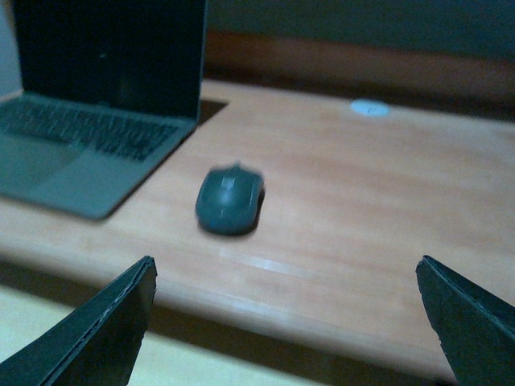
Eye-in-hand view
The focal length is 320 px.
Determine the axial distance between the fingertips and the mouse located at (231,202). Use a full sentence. The along-axis distance from the fingertips to the mouse located at (231,202) works out to 7 in.
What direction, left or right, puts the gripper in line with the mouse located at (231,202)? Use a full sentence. The side of the gripper that the mouse located at (231,202) is on is the left.
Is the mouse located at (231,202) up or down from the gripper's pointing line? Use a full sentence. In gripper coordinates, pointing straight at the mouse located at (231,202) requires the gripper to move down.
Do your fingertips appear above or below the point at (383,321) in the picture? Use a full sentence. The fingertips appear above the point at (383,321) in the picture.
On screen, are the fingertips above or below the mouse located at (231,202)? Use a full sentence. The fingertips appear below the mouse located at (231,202) in the photo.
